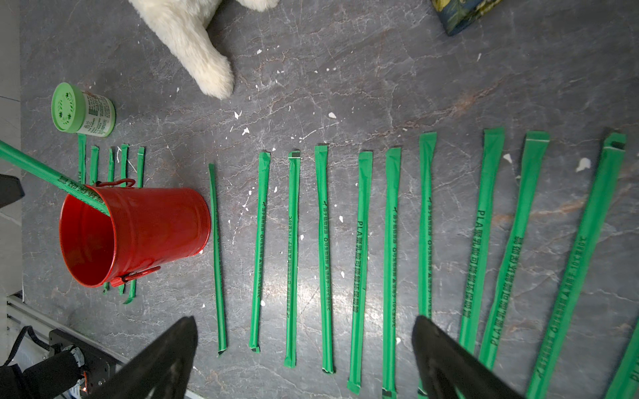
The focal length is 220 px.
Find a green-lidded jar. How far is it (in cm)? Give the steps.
Pixel: (83, 109)
Edge pixels: (77, 133), (88, 92)
Size in the image = √((88 − 77)² + (133 − 92)²) = 42 px
Physical size ≈ 6.0 cm
Depth = focal length × physical size ÷ size in the image = 220 × 6.0 ÷ 42 = 31.4 cm
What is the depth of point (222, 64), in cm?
26.5
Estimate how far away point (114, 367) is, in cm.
39.0
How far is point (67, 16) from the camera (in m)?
0.41
